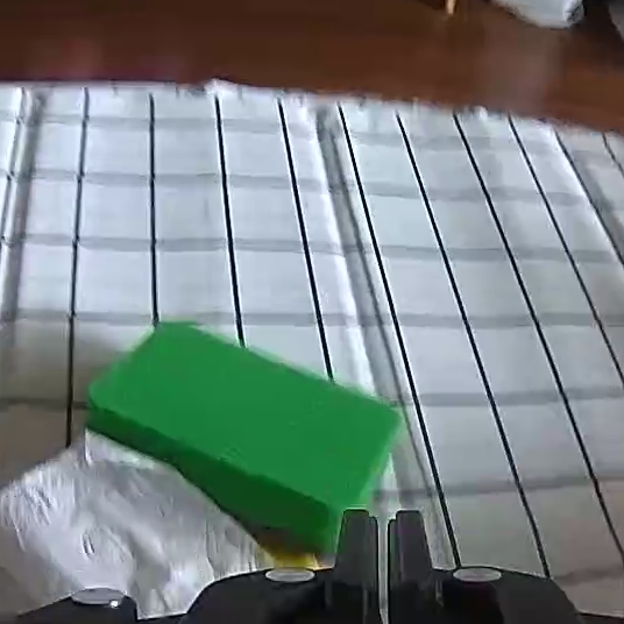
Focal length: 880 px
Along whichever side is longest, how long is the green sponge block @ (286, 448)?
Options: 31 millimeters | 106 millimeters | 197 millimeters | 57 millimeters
106 millimeters
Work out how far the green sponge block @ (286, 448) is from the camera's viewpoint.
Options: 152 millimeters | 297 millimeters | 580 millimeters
297 millimeters
